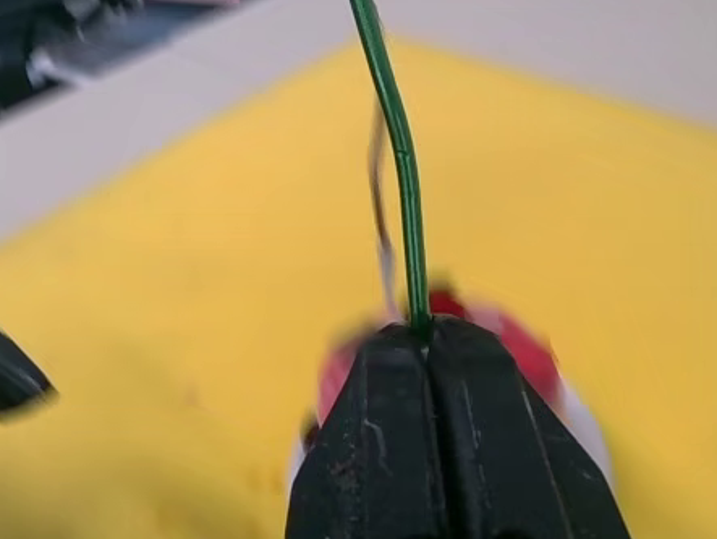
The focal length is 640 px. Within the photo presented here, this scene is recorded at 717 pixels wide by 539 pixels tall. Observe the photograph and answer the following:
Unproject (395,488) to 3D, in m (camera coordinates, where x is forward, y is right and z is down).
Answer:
(0.061, 0.004, 0.021)

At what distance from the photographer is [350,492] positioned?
6.1cm

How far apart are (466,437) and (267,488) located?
221 mm

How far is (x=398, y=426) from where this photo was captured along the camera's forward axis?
0.221 ft

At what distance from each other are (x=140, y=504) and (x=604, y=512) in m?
0.253

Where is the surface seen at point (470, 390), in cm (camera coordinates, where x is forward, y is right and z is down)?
(7.2, 1.3, 1.4)

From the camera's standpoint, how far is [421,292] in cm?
10.2

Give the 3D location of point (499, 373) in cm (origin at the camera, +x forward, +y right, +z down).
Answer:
(7.5, 1.7, 1.2)

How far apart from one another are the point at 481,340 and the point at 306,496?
32mm

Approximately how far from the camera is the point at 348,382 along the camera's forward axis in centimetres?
7.6

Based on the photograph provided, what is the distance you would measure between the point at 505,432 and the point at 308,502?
0.071 feet

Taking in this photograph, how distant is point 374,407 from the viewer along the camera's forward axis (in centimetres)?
7.0

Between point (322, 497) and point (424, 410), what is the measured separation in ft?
0.049

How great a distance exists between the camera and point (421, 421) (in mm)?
68

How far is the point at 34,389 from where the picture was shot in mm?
148

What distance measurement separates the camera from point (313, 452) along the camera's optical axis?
0.224 ft

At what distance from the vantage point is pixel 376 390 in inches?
2.86
